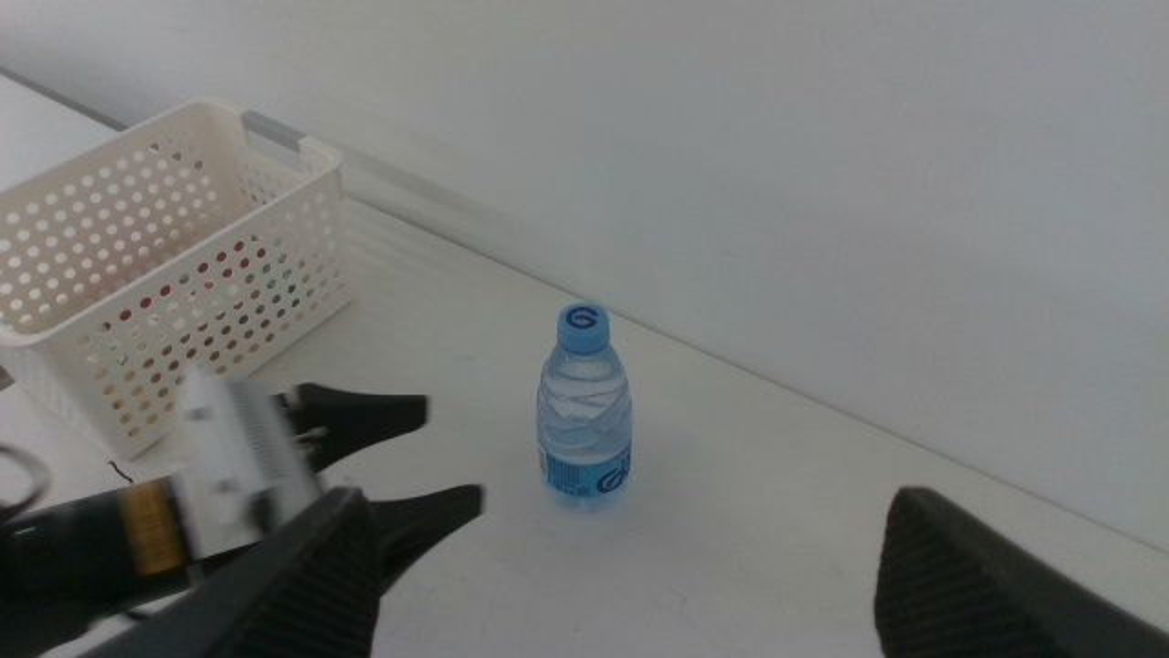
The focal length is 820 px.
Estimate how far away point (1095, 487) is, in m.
0.57
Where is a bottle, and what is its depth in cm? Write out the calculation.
Pixel: (585, 419)
Edges: (537, 401), (631, 401)
Span in the image = 631 − 537 = 94 px
Actual span ≈ 5.9 cm
Depth = focal length × actual span / span in the image = 820 × 5.9 / 94 = 51.5 cm
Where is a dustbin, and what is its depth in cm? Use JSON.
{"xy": [165, 275], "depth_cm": 55.3}
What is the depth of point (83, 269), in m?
0.69
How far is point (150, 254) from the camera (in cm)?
73.7
